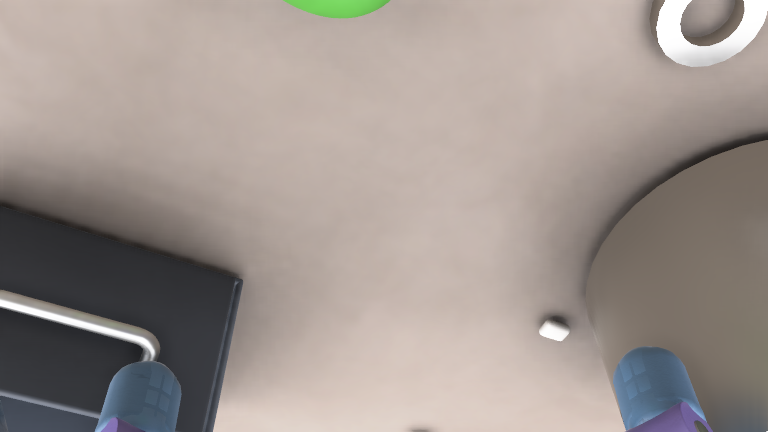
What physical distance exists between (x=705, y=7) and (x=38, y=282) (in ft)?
0.887

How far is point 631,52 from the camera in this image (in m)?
0.261

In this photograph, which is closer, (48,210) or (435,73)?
(435,73)

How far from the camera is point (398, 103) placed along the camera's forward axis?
0.273m

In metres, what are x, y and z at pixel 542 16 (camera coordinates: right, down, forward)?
(0.057, -0.072, 0.252)

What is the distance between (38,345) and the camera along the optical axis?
0.835 feet

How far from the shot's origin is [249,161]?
28.8 cm

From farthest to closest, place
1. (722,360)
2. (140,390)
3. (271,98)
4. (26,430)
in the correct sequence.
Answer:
(26,430) > (271,98) > (722,360) > (140,390)

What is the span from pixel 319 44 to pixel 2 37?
0.114m

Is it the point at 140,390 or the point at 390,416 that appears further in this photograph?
the point at 390,416

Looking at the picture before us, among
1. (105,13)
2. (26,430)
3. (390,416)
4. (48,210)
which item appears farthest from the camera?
(390,416)

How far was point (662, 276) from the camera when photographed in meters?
0.264

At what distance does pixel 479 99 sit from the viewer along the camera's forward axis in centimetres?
27.2

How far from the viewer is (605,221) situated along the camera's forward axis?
1.020 feet

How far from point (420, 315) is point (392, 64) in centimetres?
13.5

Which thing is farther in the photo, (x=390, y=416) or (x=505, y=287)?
(x=390, y=416)

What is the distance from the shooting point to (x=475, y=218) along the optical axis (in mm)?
309

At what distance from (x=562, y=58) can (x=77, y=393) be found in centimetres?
21.3

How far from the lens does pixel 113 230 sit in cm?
30.9

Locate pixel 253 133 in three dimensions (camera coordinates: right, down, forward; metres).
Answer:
(-0.052, -0.033, 0.280)

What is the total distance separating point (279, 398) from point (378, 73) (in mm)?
202

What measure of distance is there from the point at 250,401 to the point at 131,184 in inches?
5.89

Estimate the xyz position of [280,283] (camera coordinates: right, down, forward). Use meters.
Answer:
(-0.049, 0.032, 0.331)
